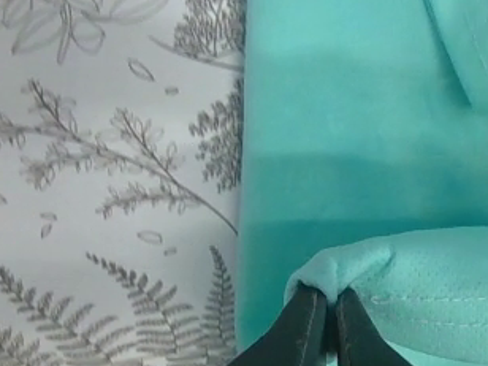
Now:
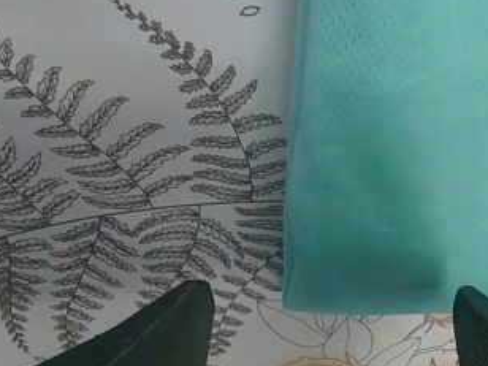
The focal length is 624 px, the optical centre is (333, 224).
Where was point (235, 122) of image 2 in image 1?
[163, 311]
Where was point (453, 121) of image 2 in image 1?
hidden
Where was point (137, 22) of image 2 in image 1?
[100, 264]
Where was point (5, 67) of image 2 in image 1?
[17, 296]
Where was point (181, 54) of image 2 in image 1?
[128, 278]
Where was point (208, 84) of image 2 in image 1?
[145, 292]
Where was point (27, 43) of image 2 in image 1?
[32, 282]
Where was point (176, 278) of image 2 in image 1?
out of view
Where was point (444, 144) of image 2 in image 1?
hidden
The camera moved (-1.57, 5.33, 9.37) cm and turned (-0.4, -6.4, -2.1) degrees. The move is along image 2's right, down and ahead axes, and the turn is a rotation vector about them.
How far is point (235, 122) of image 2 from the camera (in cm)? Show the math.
Same point in image 1: (163, 311)
Lens distortion: small
Without the rotation = (163, 311) rotated by (0.4, 6.4, 2.1) degrees = (233, 300)
Shift in y = 300 - 122 = 178 px
Pixels from centre = 300 - 224 = 76 px
Depth = (focal length · move down - pixels from centre · move ahead) / shift = (624 · 5.33 - 76 · 9.37) / 178 = (3325.92 - 712.12) / 178 = 2613.8 / 178 = 14.7 cm
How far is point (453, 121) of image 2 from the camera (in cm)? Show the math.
Same point in image 1: hidden, so can't triangulate
Depth ≈ 13.9 cm
